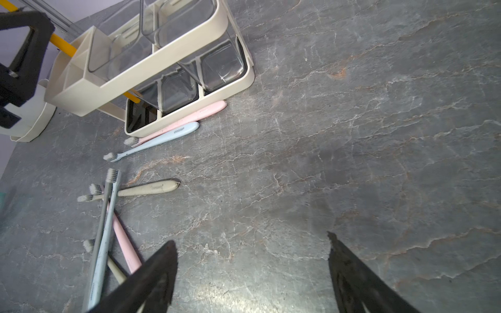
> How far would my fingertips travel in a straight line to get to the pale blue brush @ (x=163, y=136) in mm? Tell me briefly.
It's 236 mm.
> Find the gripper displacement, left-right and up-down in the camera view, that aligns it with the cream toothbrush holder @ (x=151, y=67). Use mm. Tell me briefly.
I'd say 111 mm to the left and 79 mm up.
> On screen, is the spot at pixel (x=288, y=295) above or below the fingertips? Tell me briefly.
The spot at pixel (x=288, y=295) appears below the fingertips in the image.
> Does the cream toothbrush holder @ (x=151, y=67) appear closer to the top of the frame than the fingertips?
Yes.
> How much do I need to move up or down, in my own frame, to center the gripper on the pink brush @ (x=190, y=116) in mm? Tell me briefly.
That's 15 mm up, gripper frame.
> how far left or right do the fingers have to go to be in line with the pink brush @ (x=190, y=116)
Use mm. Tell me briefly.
95 mm to the left.
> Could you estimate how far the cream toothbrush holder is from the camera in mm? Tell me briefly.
It's 191 mm away.
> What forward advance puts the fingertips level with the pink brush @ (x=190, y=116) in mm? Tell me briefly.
Close to 197 mm.
